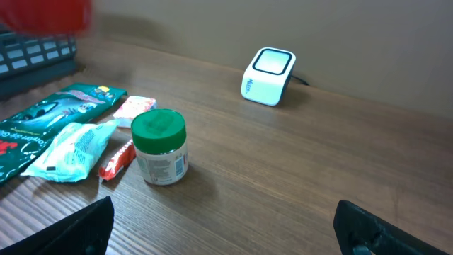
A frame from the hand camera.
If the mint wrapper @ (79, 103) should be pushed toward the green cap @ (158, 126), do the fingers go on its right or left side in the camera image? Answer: left
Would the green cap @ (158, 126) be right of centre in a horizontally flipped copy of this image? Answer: yes
